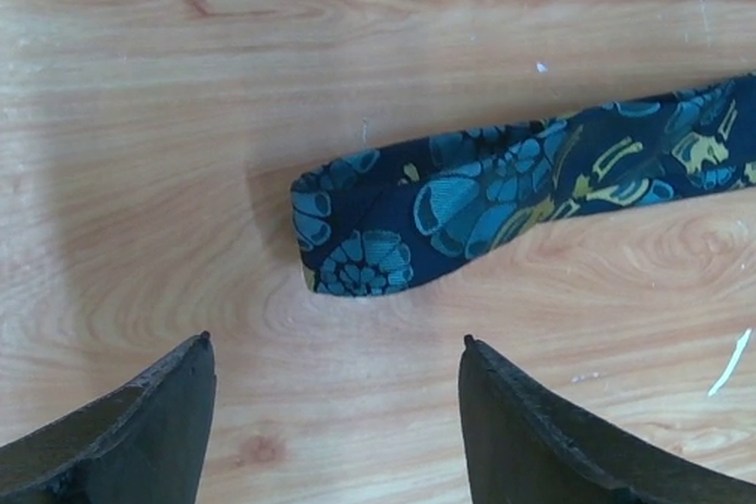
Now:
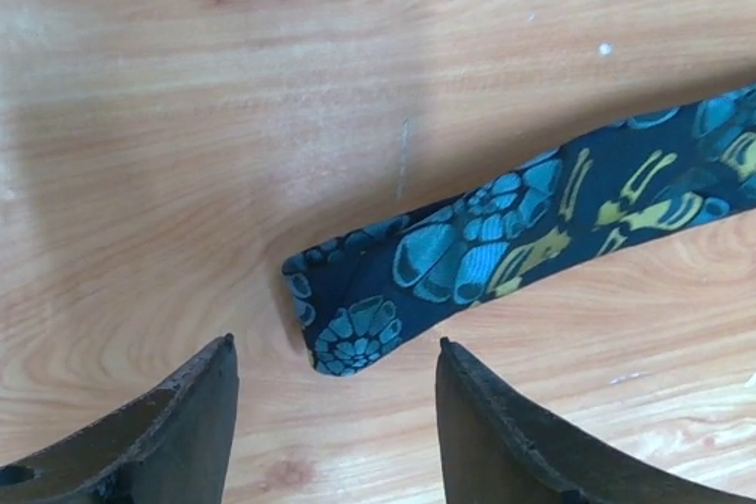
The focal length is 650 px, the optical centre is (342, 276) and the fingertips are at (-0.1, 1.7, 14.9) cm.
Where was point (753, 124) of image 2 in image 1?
[699, 126]
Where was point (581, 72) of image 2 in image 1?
[521, 86]
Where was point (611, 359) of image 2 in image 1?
[570, 357]
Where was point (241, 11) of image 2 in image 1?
[222, 22]
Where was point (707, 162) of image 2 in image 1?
[662, 154]
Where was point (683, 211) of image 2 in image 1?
[634, 189]
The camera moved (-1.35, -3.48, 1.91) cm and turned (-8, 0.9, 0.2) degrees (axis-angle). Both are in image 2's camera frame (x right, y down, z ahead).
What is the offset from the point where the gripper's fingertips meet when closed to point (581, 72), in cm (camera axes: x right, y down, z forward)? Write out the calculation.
Same point in image 1: (521, 86)
Lens distortion: small
Corrected for the turn = (521, 86) rotated by (8, -0.9, -0.2) degrees = (518, -17)
Shift in y = -17 - 72 = -89 px
Pixels from centre = -17 - 276 = -293 px
Depth = (focal length * move down - pixels from centre * move ahead) / shift = (650 * (-3.48) - (-293) * 1.91) / (-89) = (-2262 - (-559.63)) / (-89) = -1702.37 / (-89) = 19.1 cm
Right of the camera = (x - centre x) * depth / focal length = (581 - 342) * 19.1 / 650 = 7.0 cm
Down from the camera = (y - centre y) * depth / focal length = (72 - 276) * 19.1 / 650 = -6.0 cm
Offset = (right, down, depth) - fingertips = (7.0, -6.0, 19.1) - (-0.1, 1.7, 14.9) = (7.1, -7.7, 4.2) cm
Would the fingertips close on that exact spot? no
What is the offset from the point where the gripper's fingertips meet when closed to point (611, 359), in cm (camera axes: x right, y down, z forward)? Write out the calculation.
Same point in image 1: (570, 357)
Lens distortion: small
Corrected for the turn = (570, 357) rotated by (8, -0.9, -0.2) degrees = (557, 265)
Shift in y = 265 - 359 = -94 px
Pixels from centre = 265 - 276 = -11 px
Depth = (focal length * move down - pixels from centre * move ahead) / shift = (650 * (-3.48) - (-11) * 1.91) / (-94) = (-2262 - (-21.01)) / (-94) = -2240.99 / (-94) = 23.8 cm
Right of the camera = (x - centre x) * depth / focal length = (611 - 342) * 23.8 / 650 = 9.8 cm
Down from the camera = (y - centre y) * depth / focal length = (359 - 276) * 23.8 / 650 = 3.0 cm
Offset = (right, down, depth) - fingertips = (9.8, 3.0, 23.8) - (-0.1, 1.7, 14.9) = (9.9, 1.3, 8.9) cm
Would the fingertips close on that exact spot? no
